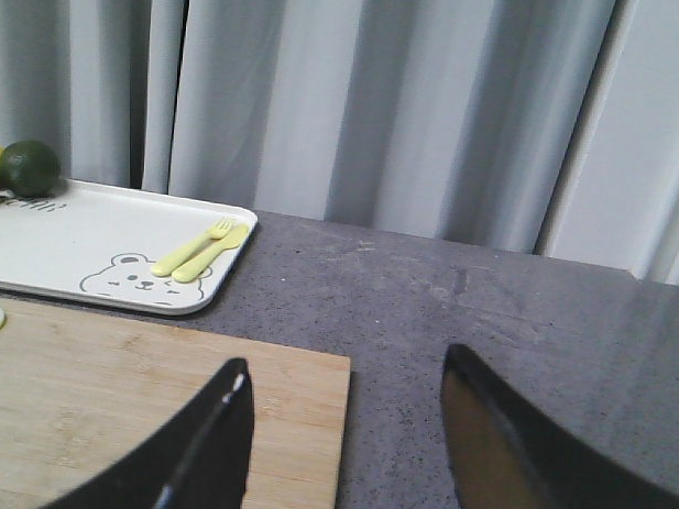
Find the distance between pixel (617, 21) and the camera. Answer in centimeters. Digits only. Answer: 64.7
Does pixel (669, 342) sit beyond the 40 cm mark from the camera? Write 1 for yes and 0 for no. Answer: 1
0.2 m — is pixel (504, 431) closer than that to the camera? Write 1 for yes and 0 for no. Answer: 1
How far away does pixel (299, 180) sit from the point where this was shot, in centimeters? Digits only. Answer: 77.0
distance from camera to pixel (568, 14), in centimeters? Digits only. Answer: 65.7
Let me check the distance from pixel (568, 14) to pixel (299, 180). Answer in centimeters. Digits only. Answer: 39.9
